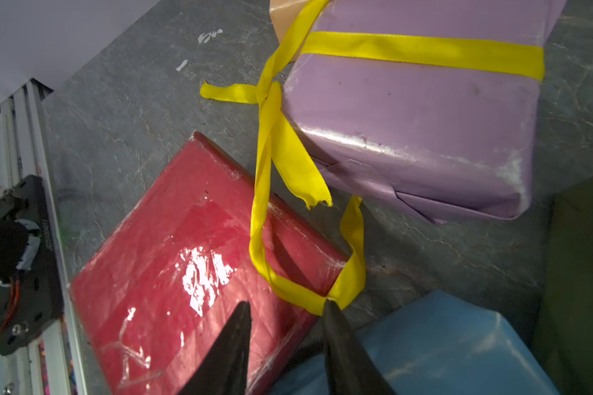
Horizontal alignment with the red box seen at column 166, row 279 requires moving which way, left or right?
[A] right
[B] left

[B]

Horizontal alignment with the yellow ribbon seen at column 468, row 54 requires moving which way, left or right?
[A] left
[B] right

[B]

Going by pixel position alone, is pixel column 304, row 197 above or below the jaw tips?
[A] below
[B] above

[B]

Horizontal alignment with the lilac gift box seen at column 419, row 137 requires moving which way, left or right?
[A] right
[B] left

[A]

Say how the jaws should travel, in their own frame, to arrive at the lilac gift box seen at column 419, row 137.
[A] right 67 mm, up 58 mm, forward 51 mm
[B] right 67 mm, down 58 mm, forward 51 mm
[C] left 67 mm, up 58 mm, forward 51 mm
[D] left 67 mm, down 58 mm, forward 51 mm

[A]

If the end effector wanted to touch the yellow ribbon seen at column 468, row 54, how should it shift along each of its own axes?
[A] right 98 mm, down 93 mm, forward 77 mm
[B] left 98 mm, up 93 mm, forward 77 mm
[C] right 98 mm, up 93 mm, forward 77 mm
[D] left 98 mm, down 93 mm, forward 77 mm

[C]

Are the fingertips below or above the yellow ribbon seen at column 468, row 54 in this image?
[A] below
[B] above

[A]

